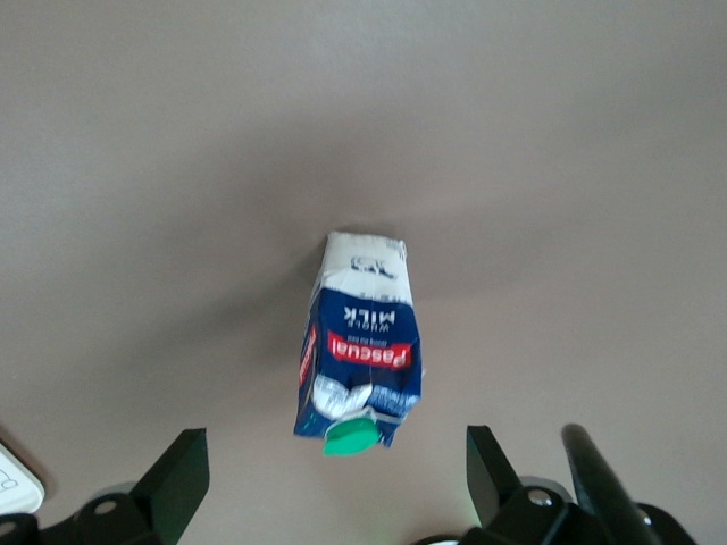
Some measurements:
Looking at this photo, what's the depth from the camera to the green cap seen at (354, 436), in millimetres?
262
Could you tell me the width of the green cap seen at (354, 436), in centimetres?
3.1
